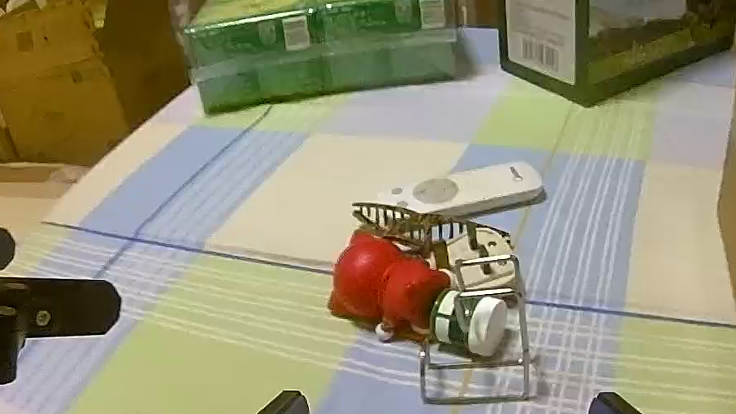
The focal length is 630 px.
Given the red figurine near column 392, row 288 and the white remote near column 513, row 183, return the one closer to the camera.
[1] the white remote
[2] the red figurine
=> [2]
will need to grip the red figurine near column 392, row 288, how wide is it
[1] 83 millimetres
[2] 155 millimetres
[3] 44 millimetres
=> [3]
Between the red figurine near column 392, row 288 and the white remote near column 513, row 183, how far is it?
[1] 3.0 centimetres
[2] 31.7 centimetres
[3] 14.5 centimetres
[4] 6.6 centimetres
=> [3]
